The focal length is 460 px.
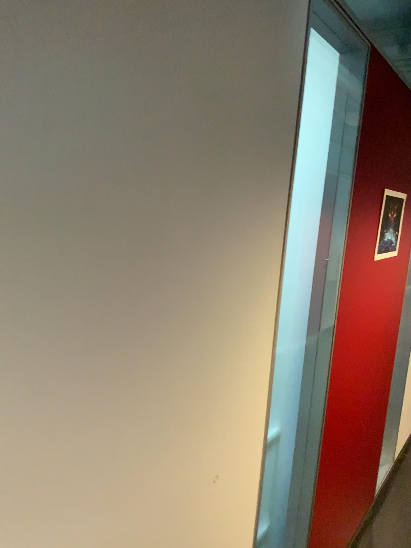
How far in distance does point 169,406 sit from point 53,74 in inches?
22.1

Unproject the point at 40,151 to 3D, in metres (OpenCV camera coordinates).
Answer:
(-0.19, -0.13, 0.52)

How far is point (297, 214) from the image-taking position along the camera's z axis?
151 cm

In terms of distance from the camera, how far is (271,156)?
993 millimetres

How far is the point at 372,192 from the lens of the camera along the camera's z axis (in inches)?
64.5

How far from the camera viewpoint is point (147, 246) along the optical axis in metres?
0.70

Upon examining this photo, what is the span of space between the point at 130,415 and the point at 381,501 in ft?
8.12

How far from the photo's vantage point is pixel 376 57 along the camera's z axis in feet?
5.02

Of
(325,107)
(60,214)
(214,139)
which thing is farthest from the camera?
(325,107)

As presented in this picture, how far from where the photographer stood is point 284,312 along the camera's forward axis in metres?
1.53

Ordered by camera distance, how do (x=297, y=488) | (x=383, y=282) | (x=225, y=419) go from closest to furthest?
(x=225, y=419) < (x=297, y=488) < (x=383, y=282)

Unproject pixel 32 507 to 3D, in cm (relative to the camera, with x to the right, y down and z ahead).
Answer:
(-22, 31, 59)

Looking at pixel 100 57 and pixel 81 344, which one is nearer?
pixel 100 57

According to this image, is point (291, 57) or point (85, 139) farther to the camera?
point (291, 57)

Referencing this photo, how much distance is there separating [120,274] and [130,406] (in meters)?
0.22

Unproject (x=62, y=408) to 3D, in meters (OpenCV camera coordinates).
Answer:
(-0.19, 0.19, 0.61)

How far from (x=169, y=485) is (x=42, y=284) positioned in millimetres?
499

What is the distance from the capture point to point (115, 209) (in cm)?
63

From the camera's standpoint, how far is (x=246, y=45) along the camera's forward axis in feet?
2.78

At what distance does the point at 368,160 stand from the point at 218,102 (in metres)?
0.98

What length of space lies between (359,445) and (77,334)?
1.92 meters

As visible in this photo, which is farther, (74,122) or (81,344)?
(81,344)

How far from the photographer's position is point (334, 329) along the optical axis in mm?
1567
